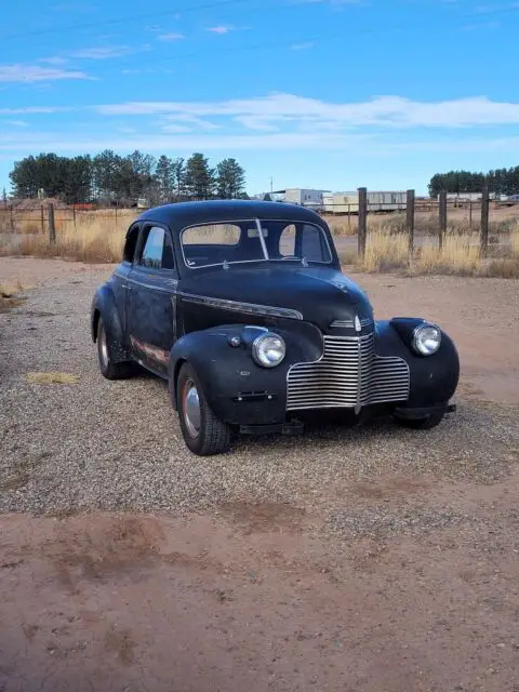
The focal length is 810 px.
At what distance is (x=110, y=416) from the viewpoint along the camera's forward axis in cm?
663

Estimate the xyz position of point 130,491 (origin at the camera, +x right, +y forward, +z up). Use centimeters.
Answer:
(-77, 486, -87)

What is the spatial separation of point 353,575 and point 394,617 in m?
0.42

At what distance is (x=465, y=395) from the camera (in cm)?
748

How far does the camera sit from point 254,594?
361 centimetres

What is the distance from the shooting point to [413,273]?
1759 cm

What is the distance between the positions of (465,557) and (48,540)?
211 cm

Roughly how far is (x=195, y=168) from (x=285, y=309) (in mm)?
56382

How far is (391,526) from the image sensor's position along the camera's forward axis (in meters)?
4.36

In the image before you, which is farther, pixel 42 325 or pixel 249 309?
pixel 42 325

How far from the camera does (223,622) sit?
3.36 meters

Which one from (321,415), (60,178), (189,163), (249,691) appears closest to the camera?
(249,691)

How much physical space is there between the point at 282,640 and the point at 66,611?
94cm

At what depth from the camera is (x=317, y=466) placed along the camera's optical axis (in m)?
5.31

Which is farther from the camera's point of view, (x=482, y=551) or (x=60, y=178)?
(x=60, y=178)

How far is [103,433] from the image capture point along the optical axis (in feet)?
20.0

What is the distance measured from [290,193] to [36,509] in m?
58.5

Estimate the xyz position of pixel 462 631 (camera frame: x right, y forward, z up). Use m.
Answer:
(0.82, 3.28, -1.16)

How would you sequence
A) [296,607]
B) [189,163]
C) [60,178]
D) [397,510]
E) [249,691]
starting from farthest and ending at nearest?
[60,178], [189,163], [397,510], [296,607], [249,691]

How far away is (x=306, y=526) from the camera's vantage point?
14.3 feet

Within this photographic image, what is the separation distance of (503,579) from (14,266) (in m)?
20.5

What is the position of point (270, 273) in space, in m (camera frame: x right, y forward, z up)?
(0.09, 6.11, 0.55)

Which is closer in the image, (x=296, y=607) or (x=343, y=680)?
(x=343, y=680)
